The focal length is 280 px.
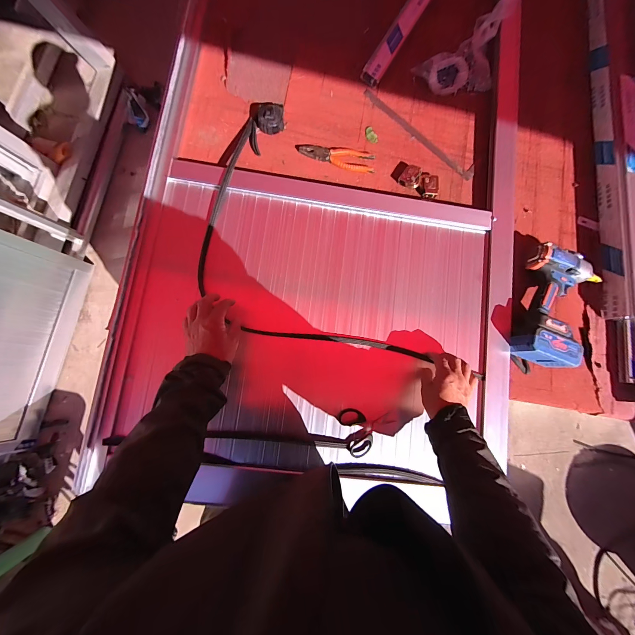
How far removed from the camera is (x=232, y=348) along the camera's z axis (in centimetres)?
48.4

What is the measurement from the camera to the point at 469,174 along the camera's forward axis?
0.684 m

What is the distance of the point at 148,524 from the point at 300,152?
0.699 metres

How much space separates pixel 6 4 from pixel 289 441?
2148mm

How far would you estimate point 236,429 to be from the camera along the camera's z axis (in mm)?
544

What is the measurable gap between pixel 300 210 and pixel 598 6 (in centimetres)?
99.0

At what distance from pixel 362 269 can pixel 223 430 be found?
1.400ft

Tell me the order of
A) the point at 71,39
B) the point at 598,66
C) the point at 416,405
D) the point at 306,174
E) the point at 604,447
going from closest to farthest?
the point at 416,405
the point at 306,174
the point at 598,66
the point at 71,39
the point at 604,447

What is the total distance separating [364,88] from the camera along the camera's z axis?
0.689 meters

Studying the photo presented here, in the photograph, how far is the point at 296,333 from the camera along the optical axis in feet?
1.885

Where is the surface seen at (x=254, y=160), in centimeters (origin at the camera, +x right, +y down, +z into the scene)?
(-14.1, -35.2, 63.5)

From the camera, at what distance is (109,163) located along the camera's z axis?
1343 mm

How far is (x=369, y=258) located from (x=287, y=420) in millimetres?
374

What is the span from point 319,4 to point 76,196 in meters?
1.244

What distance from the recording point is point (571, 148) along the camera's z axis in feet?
2.367

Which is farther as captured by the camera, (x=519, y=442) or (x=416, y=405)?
(x=519, y=442)

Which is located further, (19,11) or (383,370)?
(19,11)

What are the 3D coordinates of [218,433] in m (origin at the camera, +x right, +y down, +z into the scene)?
(-0.188, 0.221, 0.539)

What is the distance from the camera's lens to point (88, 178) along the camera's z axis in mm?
1296

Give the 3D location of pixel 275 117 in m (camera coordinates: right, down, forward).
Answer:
(-0.093, -0.439, 0.625)

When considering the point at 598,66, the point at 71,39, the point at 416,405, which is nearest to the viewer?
the point at 416,405

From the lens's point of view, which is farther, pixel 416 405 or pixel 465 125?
pixel 465 125

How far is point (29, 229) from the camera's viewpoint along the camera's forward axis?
47.21 inches
